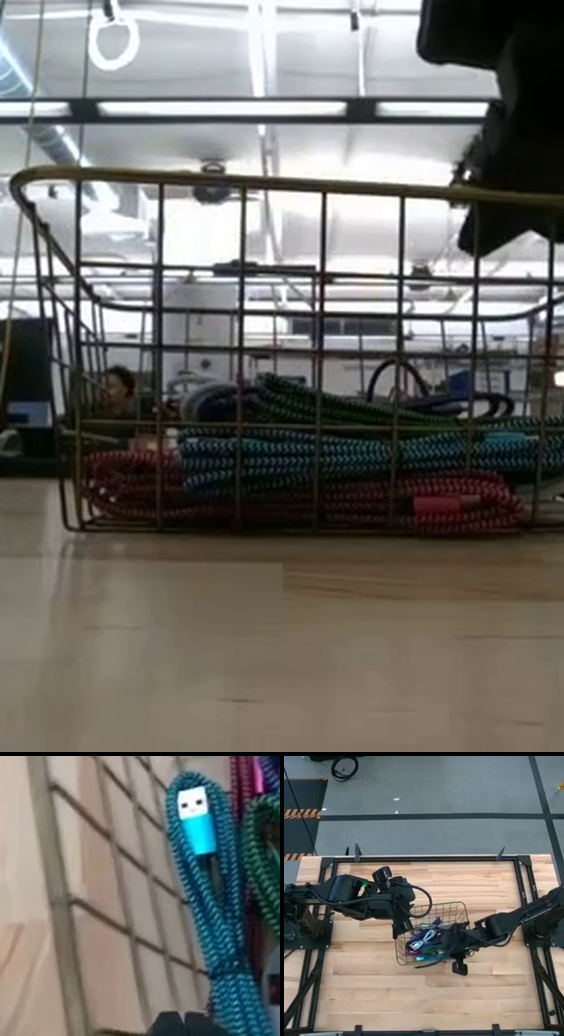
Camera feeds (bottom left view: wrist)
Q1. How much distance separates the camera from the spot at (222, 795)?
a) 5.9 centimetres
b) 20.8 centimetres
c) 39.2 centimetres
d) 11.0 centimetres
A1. b

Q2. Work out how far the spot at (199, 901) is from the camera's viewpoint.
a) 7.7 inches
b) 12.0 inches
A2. a

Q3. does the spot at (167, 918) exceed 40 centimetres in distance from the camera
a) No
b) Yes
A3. a

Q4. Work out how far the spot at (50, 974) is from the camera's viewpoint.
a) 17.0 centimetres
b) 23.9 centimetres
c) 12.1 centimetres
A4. b

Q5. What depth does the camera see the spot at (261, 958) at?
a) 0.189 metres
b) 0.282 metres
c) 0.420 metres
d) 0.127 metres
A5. a

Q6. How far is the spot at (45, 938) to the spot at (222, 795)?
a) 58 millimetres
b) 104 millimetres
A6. b

